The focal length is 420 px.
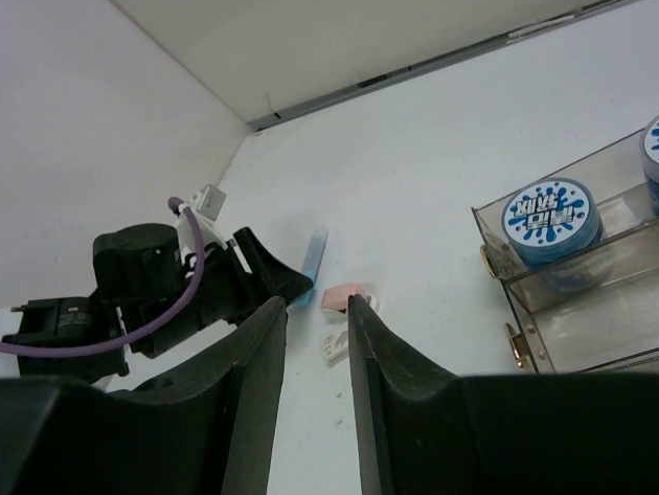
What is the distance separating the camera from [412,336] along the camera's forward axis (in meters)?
0.40

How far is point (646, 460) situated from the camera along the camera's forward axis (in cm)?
2.9

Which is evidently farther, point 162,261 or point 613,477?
point 162,261

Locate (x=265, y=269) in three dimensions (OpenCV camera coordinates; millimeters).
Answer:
(-70, 24, 451)

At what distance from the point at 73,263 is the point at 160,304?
0.48 meters

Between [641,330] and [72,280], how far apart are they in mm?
812

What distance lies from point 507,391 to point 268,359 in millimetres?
84

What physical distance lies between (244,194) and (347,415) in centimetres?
52.6

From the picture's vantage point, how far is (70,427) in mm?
34

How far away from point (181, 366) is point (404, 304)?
36.3 cm

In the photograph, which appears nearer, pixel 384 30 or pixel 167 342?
pixel 167 342

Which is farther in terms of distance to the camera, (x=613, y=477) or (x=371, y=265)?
(x=371, y=265)

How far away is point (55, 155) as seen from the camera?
0.72 meters

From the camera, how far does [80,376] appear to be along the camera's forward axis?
0.34m

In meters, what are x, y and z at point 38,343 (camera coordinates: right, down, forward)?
(-0.230, 0.076, 0.324)

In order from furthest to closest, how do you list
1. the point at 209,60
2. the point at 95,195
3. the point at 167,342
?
1. the point at 209,60
2. the point at 95,195
3. the point at 167,342

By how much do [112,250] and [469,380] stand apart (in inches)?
13.82

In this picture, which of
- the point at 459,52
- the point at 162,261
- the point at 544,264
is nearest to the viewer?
the point at 544,264

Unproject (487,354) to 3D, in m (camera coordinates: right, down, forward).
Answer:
(0.134, 0.090, 0.347)

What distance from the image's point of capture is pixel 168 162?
2.819ft

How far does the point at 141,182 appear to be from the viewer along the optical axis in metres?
0.82

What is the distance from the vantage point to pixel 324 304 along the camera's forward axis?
1.510ft

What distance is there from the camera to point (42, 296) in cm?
70.1
